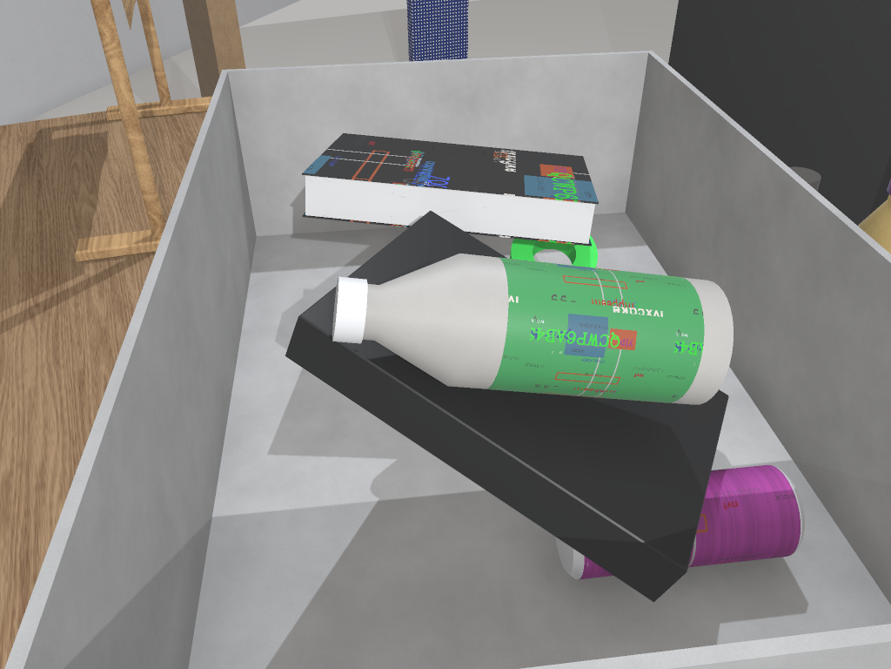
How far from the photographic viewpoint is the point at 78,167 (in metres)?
0.930

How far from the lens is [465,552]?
462mm

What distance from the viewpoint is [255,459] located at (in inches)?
20.74

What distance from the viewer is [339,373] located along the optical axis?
1.245 feet

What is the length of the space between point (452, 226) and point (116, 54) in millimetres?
379

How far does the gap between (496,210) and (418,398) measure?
0.196 meters

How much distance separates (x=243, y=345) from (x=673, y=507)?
1.273 ft

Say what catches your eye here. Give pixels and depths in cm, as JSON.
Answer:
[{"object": "book", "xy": [452, 188], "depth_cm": 51.2}]

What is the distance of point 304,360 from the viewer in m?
0.386

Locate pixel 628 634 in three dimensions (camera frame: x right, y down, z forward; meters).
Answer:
(0.100, 0.164, 0.418)

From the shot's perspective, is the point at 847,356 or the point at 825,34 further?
the point at 825,34

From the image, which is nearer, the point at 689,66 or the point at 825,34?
the point at 825,34

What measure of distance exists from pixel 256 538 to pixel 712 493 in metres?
0.273

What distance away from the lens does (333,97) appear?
0.709m

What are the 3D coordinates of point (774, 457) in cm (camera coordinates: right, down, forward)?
(22.6, 8.5, 52.5)

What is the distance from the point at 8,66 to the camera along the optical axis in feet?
10.776

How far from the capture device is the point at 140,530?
34.3 cm

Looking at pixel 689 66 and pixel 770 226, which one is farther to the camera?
pixel 689 66
